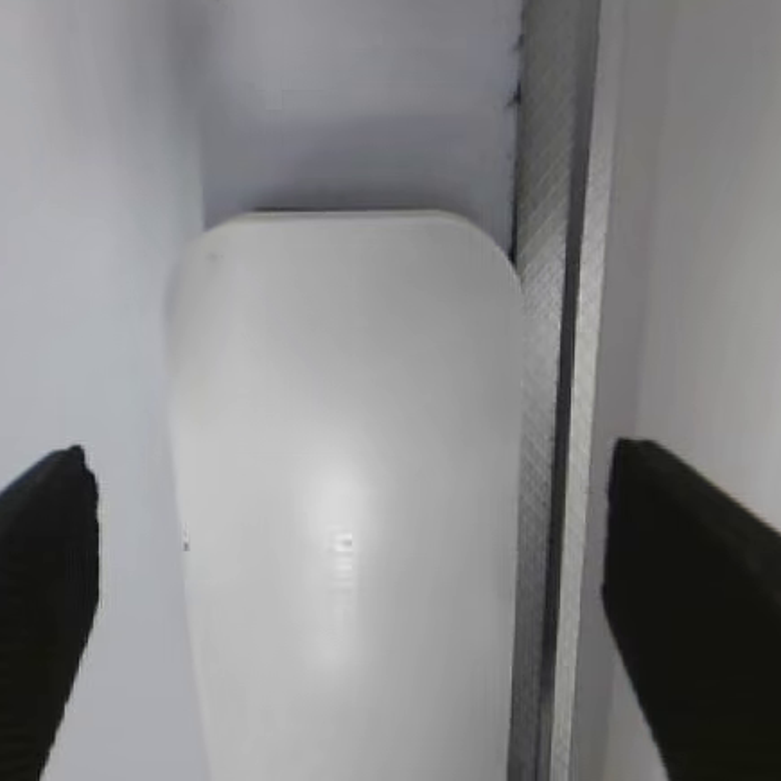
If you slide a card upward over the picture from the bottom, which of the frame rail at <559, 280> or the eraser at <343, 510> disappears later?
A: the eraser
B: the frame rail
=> B
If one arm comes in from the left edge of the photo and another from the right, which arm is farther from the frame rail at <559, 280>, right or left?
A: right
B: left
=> B
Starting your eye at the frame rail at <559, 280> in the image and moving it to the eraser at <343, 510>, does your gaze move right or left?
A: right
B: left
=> B
